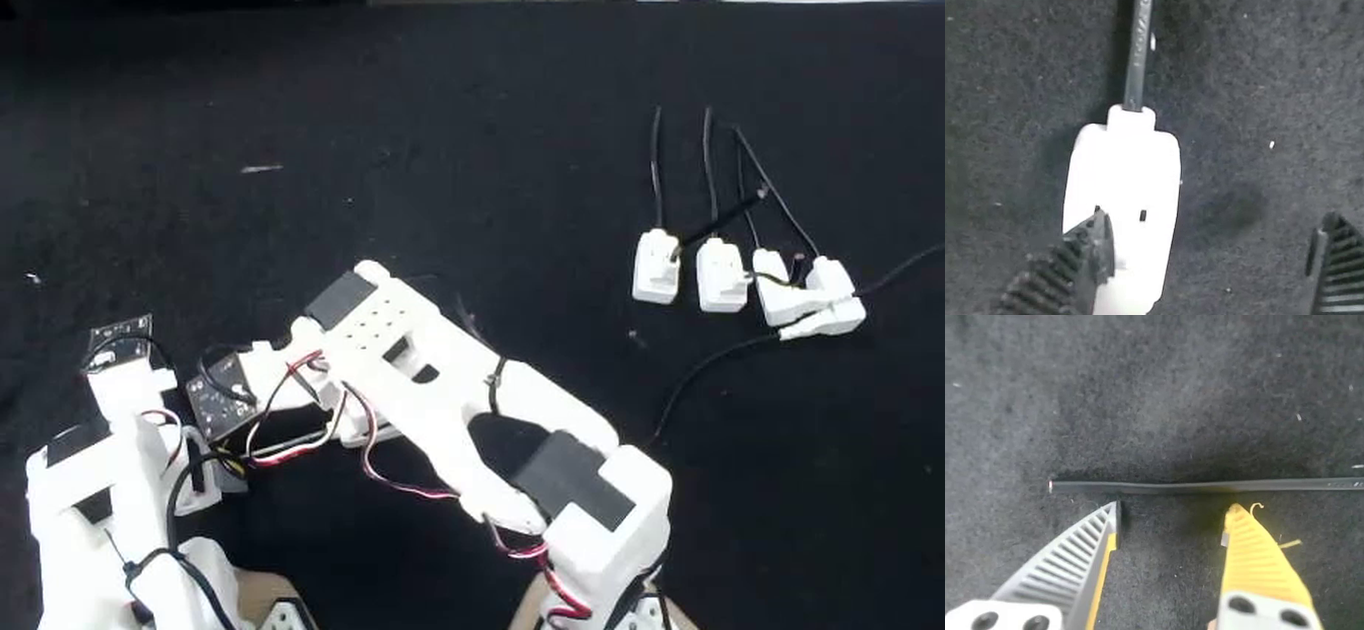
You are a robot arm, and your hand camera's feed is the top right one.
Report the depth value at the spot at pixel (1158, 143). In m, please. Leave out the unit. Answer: 0.126
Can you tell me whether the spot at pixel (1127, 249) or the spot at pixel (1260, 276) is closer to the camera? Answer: spot at pixel (1127, 249)
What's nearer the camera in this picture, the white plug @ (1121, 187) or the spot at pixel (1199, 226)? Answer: white plug @ (1121, 187)
